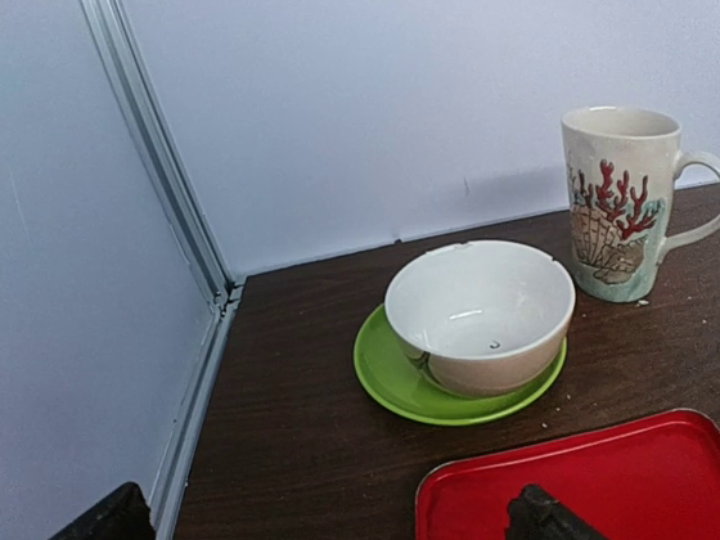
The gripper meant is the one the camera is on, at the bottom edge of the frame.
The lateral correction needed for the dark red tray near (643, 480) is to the right.
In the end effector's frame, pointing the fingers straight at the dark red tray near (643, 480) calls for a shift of 0.17 meters to the right and 0.08 meters down.
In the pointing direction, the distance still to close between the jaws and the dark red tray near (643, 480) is 0.06 meters.
